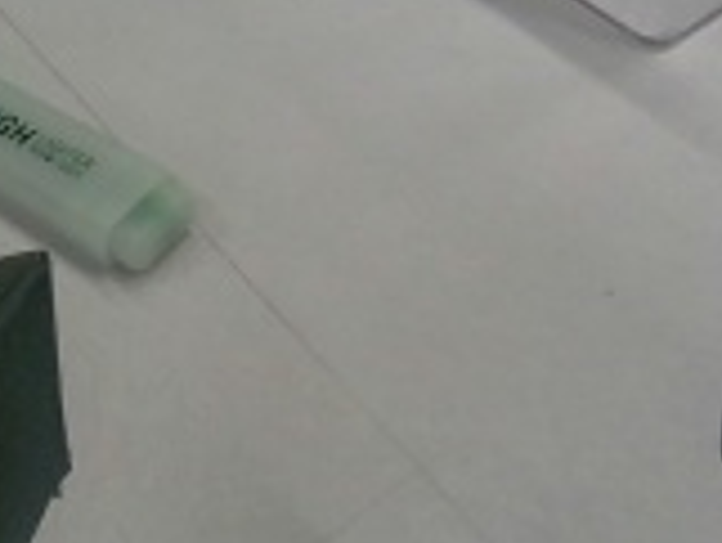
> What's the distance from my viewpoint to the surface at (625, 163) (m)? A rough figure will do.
0.24
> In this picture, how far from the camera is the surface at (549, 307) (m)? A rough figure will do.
0.21
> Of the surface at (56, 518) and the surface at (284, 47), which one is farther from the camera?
surface at (284, 47)
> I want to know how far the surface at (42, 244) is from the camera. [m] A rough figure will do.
0.22
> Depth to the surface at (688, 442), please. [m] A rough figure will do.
0.20
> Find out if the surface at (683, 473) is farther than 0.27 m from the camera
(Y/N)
N
